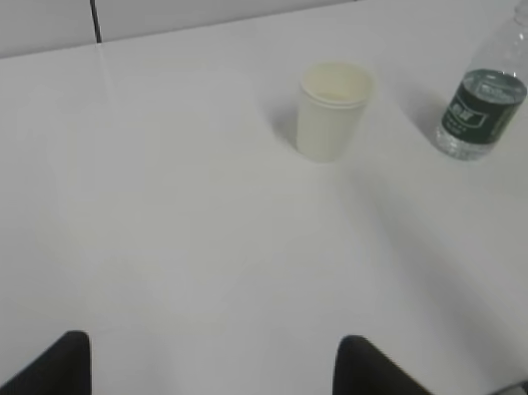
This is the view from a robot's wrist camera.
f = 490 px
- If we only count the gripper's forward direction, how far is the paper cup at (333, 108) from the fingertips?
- Around 36.7 cm to go.
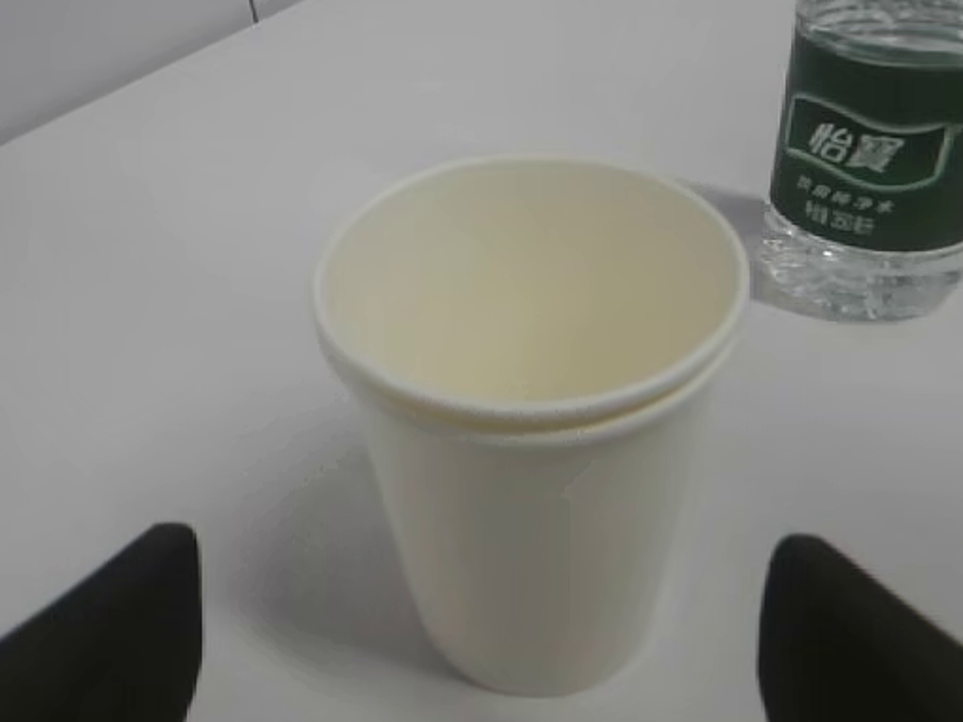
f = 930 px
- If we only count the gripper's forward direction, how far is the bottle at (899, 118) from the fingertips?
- Around 14.1 cm to go.
